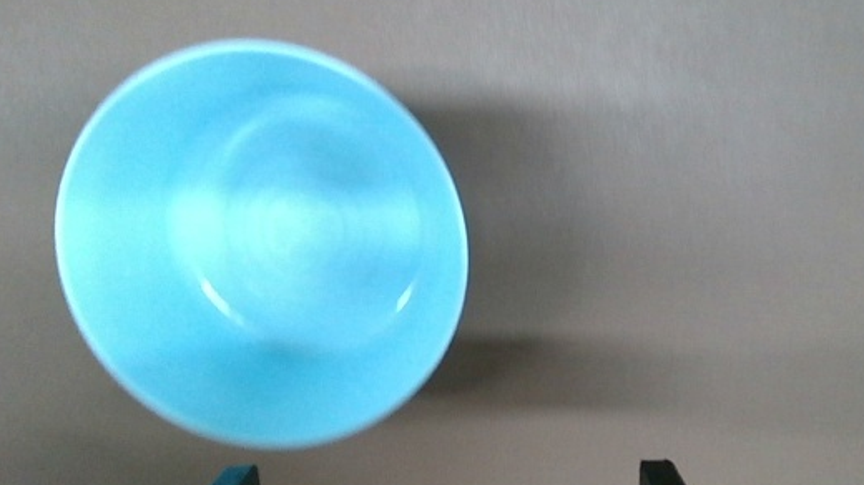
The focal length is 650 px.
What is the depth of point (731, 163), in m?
0.227
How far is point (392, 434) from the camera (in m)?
0.251
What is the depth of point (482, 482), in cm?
25.4
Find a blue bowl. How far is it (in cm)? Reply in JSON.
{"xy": [263, 243], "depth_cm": 23.6}
